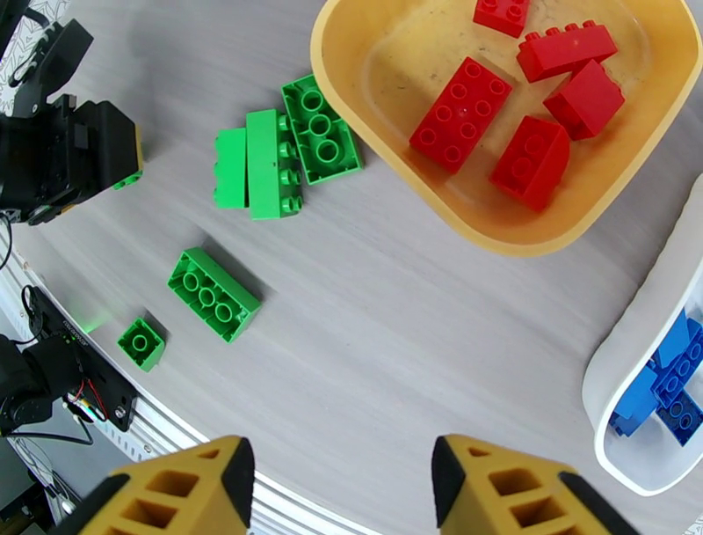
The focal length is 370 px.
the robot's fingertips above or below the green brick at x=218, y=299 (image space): Below.
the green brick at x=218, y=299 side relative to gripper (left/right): Left.
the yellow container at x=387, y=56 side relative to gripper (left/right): Right.
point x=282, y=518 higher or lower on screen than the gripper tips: Lower.
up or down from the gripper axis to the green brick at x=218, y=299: Down.
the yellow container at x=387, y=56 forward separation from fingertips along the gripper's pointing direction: 178 millimeters.
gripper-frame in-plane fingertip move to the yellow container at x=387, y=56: 21 millimeters to the right / 111 millimeters up.
